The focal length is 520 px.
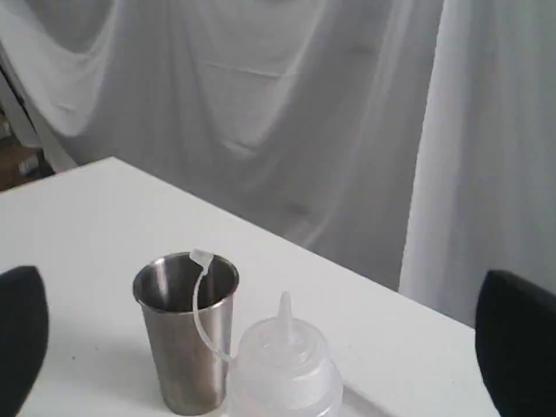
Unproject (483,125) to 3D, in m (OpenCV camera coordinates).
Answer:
(0.378, -0.154, 0.972)

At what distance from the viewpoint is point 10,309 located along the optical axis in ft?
0.335

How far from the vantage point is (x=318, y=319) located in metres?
0.602

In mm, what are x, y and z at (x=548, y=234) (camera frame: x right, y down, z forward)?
(492, 46, 971)

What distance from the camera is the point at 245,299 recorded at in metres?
0.628

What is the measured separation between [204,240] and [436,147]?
20.87 inches

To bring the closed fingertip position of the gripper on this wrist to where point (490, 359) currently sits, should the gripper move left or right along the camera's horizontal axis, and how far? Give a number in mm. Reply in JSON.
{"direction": "right", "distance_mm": 49}

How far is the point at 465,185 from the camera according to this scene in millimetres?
1038

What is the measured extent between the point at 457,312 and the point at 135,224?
2.406 feet

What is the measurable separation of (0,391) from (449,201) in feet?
3.445

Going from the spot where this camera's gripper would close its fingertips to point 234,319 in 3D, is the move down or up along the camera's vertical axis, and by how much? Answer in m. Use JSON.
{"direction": "down", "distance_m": 0.103}

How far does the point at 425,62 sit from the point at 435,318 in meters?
0.549

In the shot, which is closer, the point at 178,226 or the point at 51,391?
the point at 51,391

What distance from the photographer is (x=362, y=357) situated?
1.816 feet

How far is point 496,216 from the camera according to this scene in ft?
3.346

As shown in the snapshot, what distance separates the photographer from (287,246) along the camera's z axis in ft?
2.445

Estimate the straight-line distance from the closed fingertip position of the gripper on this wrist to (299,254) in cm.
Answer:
60.9

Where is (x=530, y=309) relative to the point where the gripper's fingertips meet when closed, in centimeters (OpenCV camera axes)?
(5.1, -0.4, -2.0)

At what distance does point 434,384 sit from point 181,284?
270mm

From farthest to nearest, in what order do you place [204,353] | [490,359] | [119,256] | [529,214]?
[529,214], [119,256], [204,353], [490,359]

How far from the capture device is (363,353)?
561 millimetres

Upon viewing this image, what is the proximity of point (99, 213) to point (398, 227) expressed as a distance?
2.104ft

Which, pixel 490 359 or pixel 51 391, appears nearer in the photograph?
pixel 490 359

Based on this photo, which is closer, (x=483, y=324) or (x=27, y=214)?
(x=483, y=324)

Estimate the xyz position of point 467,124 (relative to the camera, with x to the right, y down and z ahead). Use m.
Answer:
(0.358, -0.159, 1.000)

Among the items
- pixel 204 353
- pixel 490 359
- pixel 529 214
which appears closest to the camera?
pixel 490 359

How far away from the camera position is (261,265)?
697 mm
